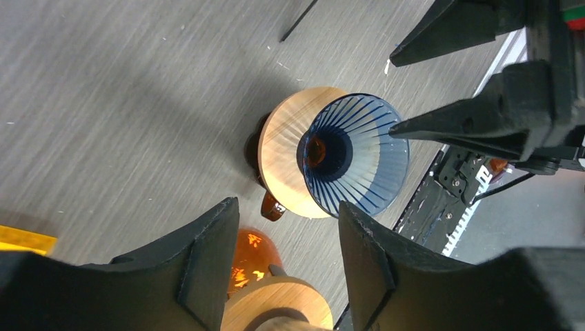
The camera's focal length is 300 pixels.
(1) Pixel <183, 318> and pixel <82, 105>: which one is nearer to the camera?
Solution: pixel <183, 318>
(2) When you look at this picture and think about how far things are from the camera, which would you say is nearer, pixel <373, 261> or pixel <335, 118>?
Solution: pixel <373, 261>
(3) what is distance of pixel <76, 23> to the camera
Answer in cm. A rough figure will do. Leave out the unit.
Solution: 27
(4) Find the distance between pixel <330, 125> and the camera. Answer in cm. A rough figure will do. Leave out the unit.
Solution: 26
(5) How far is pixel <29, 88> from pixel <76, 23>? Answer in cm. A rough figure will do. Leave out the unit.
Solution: 7
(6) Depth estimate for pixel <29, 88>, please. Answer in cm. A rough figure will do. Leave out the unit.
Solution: 26
